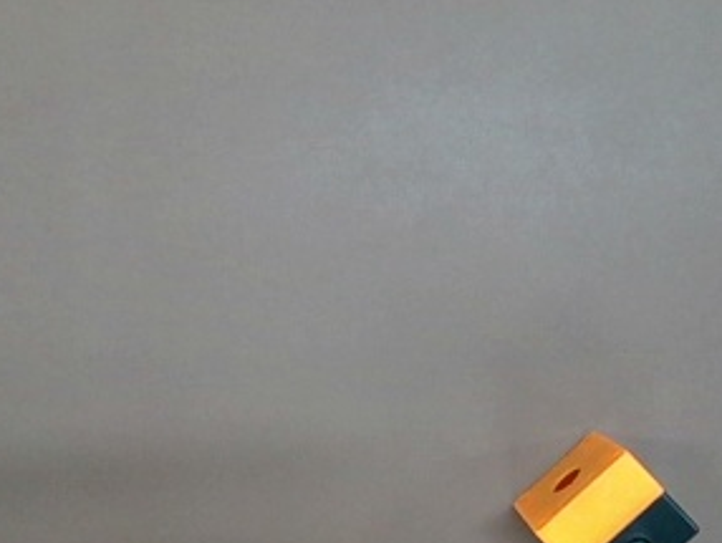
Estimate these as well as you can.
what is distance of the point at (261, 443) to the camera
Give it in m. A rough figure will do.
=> 0.63
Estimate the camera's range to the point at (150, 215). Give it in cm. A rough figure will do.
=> 63
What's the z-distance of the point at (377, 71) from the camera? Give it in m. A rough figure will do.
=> 0.63
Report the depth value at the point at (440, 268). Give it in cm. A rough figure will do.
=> 63
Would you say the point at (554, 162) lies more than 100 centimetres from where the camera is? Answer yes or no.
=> No
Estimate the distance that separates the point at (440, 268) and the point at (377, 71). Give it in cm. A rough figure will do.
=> 13
